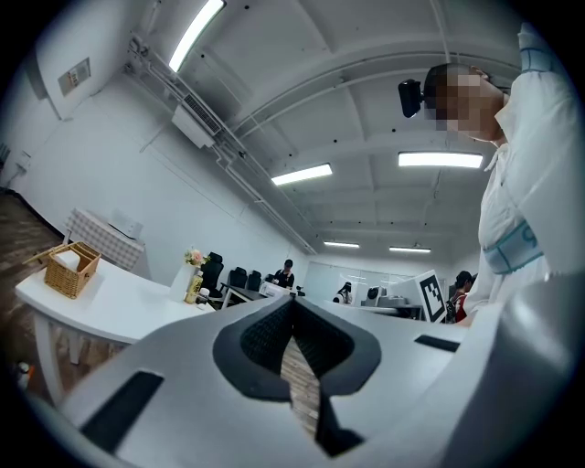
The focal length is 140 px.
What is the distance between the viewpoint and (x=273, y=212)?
3.58m

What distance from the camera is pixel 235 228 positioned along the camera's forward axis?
3295mm

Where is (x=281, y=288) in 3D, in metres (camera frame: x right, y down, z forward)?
(-0.178, 0.978, 2.212)

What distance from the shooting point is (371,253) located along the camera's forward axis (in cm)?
473.7

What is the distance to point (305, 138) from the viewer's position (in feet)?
7.87

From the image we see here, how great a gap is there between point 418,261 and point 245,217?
581.7 cm

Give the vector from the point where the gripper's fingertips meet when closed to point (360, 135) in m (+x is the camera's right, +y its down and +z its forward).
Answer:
(1.167, -1.672, 1.825)

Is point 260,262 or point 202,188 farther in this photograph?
point 260,262

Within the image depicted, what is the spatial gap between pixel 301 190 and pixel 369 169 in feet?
6.74

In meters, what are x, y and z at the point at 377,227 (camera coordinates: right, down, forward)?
(2.921, -0.111, 4.224)

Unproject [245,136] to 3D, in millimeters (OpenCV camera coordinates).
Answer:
(-1009, -2054, 2593)

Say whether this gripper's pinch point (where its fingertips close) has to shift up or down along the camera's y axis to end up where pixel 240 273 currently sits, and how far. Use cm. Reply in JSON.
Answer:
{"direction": "down", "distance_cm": 105.6}

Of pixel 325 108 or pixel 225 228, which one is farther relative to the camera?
pixel 225 228

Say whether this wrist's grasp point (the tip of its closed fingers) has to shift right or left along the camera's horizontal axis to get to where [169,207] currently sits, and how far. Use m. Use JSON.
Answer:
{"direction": "left", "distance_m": 2.301}

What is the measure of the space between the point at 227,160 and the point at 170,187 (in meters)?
1.23

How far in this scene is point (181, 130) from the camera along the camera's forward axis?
1.85 metres

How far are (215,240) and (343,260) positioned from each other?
4.47 meters

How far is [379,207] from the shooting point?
3487mm

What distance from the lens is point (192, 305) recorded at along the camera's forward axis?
65.3 centimetres

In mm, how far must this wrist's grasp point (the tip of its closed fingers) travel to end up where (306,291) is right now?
5656

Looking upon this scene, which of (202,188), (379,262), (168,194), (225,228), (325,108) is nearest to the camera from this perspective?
(325,108)

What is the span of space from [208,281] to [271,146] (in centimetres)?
318.6

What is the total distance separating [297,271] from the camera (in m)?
5.55

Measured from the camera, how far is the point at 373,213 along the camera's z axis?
3.83 m

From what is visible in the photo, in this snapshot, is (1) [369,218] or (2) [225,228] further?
(1) [369,218]

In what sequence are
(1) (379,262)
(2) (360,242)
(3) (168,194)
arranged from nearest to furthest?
1. (3) (168,194)
2. (1) (379,262)
3. (2) (360,242)

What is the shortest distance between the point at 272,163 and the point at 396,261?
512.9 cm
